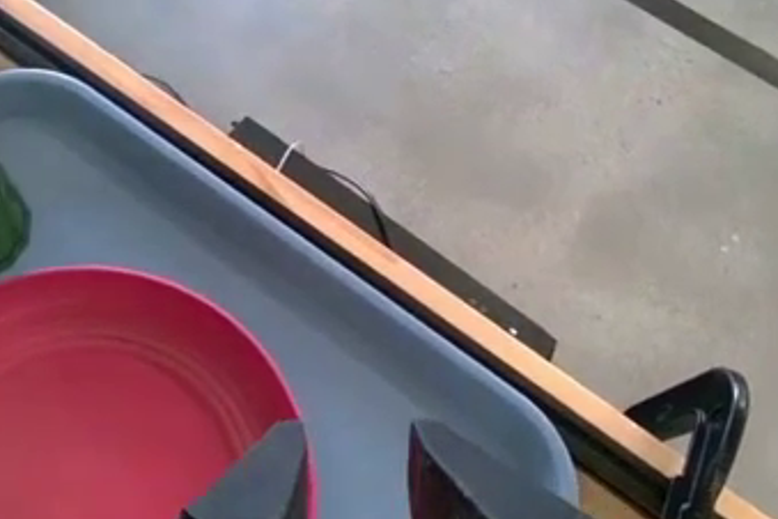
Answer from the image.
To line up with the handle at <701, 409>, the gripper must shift right.
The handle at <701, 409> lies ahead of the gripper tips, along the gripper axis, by 27.8 cm.
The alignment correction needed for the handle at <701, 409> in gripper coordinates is 21.8 cm to the right and 13.6 cm down.
